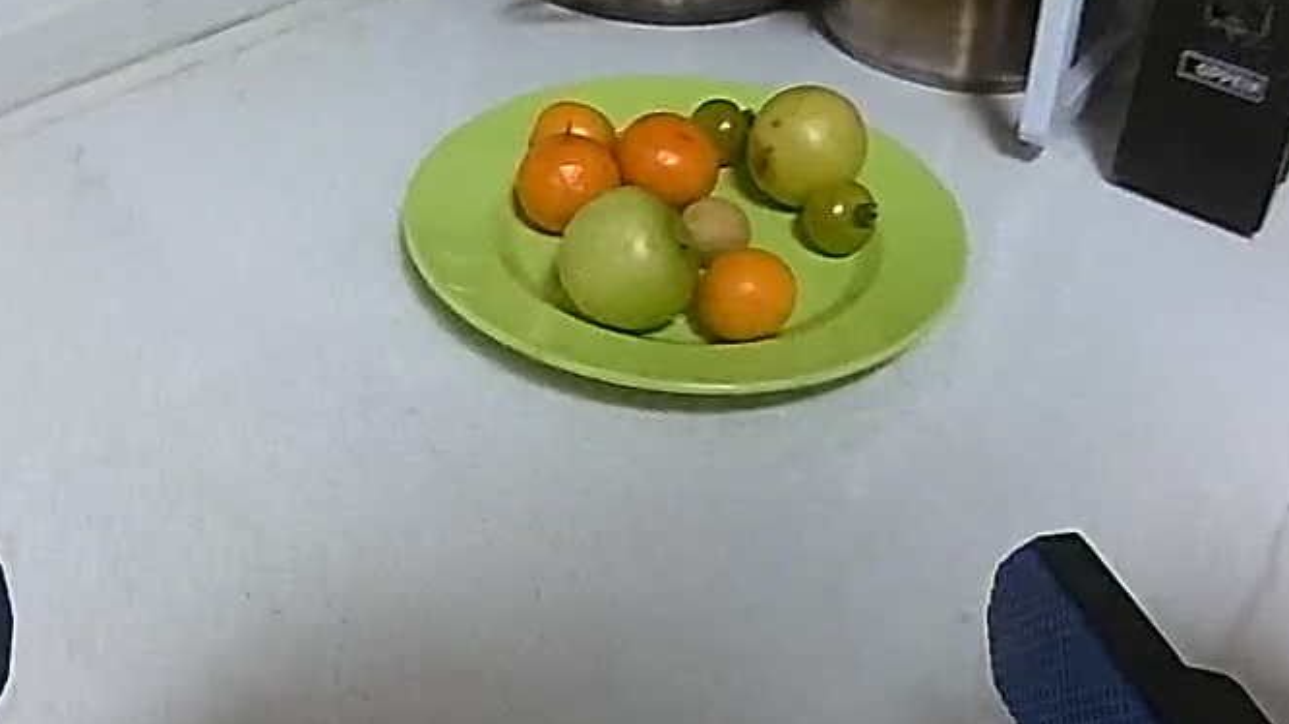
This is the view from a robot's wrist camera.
<question>Give me the width of the fruit at (626,264), please. (Unit: meters) Digits only.</question>
<answer>0.044</answer>
<question>Quick check: how far is the green plate at (486,264) from the fruit at (626,264)? (Unit: meters) Digits only.</question>
<answer>0.065</answer>
